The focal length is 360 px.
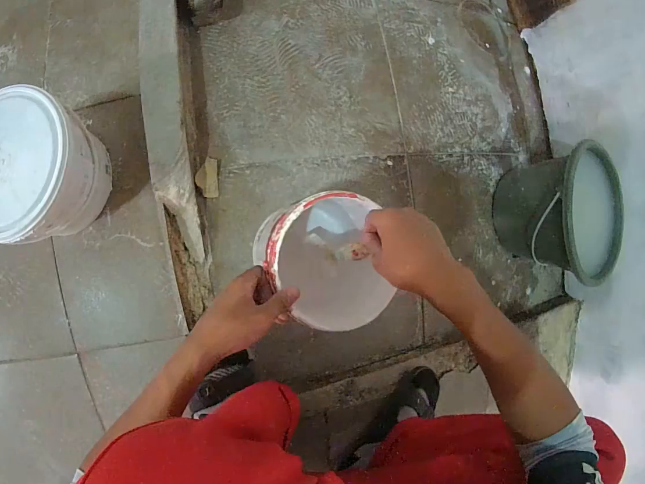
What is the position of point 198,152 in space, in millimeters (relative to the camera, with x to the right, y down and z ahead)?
(-203, -152, 557)

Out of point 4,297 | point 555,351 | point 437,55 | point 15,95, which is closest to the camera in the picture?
point 15,95

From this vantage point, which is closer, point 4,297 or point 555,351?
point 4,297

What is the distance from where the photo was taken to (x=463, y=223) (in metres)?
0.735

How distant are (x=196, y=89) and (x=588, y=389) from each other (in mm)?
1184

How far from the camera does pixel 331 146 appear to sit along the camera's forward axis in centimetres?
63.4

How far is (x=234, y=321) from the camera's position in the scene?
0.366 m

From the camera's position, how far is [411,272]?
353mm

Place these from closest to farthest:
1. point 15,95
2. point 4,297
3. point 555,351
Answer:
point 15,95 < point 4,297 < point 555,351

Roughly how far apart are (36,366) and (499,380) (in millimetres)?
681

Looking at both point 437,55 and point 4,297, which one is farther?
point 437,55

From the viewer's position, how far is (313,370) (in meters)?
0.627

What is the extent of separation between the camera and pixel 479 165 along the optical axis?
74.8cm

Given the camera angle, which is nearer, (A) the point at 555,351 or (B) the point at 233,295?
(B) the point at 233,295

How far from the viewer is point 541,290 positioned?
82.5cm

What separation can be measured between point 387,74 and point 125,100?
19.68 inches

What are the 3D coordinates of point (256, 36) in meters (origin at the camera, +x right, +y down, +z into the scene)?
(-0.114, -0.384, 0.577)

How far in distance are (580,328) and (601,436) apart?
601 millimetres

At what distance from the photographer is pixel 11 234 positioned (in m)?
0.276

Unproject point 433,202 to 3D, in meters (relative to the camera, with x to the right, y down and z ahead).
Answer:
(0.227, -0.082, 0.708)

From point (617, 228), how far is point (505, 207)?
0.294 meters

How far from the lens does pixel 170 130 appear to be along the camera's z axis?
463 mm

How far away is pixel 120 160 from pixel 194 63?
0.218 m
